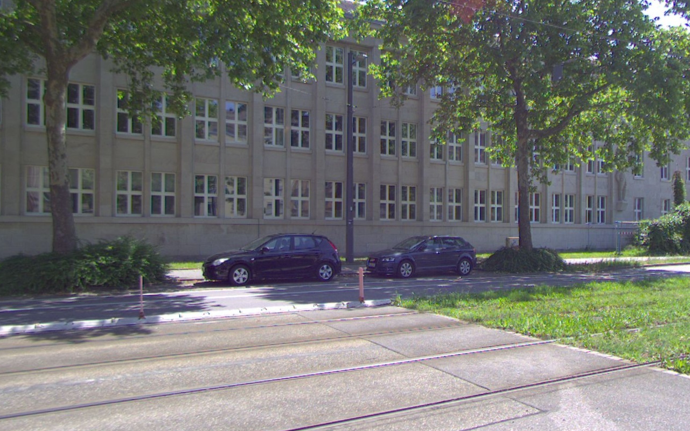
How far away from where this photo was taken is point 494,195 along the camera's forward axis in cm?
3361

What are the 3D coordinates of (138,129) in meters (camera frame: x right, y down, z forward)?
(-11.00, -4.43, 29.54)

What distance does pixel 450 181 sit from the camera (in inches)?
1253

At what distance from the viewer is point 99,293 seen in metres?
13.3

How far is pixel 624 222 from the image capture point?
1498 inches

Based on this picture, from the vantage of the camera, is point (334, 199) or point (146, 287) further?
point (334, 199)

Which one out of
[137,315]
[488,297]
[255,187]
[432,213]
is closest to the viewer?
[137,315]

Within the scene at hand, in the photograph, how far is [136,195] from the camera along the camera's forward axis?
3007 centimetres

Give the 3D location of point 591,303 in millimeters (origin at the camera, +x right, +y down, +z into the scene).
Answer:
(4863, 1656, 10092)

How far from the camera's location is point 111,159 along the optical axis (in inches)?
949

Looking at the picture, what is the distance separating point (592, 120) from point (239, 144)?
16.8m

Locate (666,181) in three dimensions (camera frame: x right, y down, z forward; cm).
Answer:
(2555, -259, 4041)

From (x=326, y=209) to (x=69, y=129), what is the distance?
13.0m

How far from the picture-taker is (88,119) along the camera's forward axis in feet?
93.5

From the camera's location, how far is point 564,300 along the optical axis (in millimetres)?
10369

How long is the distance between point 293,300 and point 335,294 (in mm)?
1142

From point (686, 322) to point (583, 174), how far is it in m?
31.9

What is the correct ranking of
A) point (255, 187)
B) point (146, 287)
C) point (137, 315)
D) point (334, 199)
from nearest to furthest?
point (137, 315) < point (146, 287) < point (255, 187) < point (334, 199)

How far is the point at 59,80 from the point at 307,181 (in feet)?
47.9

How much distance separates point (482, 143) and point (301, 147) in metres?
12.2

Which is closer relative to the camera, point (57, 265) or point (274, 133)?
point (57, 265)

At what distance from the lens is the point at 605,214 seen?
3764 cm

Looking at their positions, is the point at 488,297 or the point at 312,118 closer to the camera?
the point at 488,297
